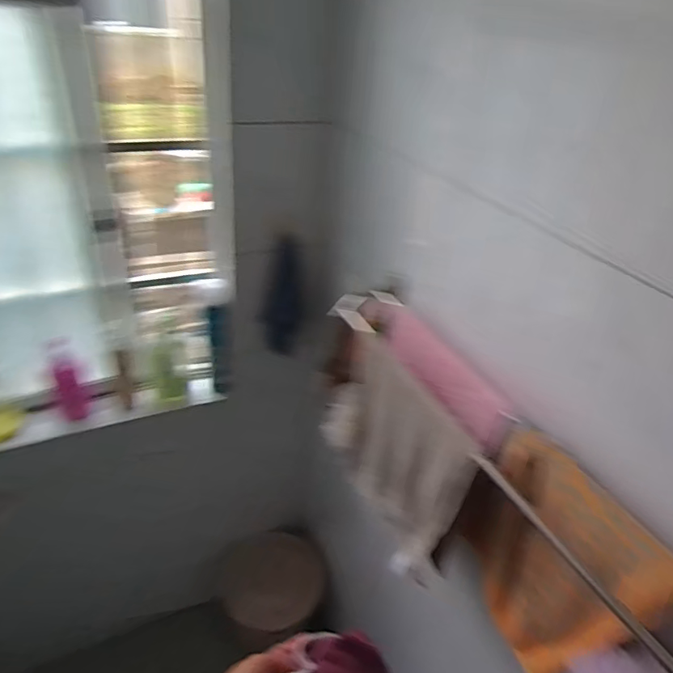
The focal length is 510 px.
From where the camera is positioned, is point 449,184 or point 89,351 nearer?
point 449,184

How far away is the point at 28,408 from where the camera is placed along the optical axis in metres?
1.436

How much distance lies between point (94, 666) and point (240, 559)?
0.579 meters

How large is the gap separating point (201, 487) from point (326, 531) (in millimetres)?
485

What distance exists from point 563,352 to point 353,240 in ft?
1.943

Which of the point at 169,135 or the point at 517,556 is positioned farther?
the point at 169,135

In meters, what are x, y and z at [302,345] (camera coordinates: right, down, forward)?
(-0.096, 0.027, 1.461)

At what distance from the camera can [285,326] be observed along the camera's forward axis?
1.435m

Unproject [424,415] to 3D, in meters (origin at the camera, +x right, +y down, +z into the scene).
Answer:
(0.148, 0.133, 0.864)

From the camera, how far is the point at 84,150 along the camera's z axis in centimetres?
106.6

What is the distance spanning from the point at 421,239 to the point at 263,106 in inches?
19.29

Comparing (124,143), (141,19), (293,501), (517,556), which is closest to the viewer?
(517,556)

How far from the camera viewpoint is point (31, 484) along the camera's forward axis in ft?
4.676

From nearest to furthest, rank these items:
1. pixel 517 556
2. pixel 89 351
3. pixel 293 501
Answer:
pixel 517 556
pixel 89 351
pixel 293 501

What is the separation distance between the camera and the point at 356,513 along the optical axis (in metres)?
1.745

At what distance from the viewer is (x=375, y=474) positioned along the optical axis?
1081mm

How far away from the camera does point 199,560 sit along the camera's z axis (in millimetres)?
1825

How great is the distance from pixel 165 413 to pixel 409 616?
97.9 centimetres

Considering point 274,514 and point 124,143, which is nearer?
point 124,143

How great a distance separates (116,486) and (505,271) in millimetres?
1296

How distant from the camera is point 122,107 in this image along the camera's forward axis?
114.2cm

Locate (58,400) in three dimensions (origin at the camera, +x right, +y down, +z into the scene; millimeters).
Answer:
(-776, 180, 1429)

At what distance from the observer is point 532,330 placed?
1327 millimetres
